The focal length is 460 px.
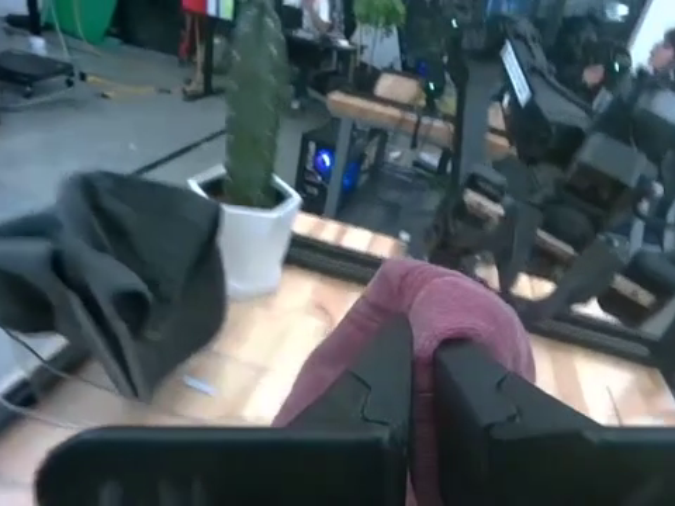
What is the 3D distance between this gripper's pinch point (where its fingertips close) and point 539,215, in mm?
290

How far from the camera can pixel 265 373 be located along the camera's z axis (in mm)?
536

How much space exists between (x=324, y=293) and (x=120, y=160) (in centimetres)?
273.7

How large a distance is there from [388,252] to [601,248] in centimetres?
50.3

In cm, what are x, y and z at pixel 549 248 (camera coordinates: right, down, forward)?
(17.2, -0.4, 35.7)

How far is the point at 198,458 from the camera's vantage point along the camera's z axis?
0.037 m

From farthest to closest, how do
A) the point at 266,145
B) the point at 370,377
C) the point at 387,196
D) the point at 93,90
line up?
the point at 93,90
the point at 387,196
the point at 266,145
the point at 370,377

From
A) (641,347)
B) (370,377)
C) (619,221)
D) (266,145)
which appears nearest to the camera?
(370,377)

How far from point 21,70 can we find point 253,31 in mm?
3802

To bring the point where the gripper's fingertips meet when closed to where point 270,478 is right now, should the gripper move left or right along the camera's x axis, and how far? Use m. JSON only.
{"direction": "left", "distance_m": 0.024}

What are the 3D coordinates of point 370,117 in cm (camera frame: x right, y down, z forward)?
(13.8, -55.2, 185.2)

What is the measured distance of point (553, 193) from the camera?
0.364m

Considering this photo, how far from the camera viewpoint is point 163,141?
11.116 feet

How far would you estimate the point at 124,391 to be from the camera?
0.396m

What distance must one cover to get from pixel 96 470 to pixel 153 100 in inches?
181.34

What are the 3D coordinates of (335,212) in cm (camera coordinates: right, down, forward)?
(-0.5, -18.8, 214.8)

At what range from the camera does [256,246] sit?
60.1 centimetres

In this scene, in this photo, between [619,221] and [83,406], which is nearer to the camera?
[619,221]

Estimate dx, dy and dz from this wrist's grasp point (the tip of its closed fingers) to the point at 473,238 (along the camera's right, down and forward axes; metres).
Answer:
(0.102, -0.033, 0.288)

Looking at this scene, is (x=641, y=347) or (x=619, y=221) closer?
(x=619, y=221)

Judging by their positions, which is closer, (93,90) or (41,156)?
(41,156)

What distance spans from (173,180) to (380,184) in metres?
1.273

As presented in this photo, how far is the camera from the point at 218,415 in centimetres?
47.6

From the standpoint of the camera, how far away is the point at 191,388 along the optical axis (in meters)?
0.501

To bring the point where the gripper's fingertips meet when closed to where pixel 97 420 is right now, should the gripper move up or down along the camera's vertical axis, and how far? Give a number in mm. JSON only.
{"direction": "down", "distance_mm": 140}

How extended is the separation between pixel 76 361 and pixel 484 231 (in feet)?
1.438

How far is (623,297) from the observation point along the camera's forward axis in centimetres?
34.7
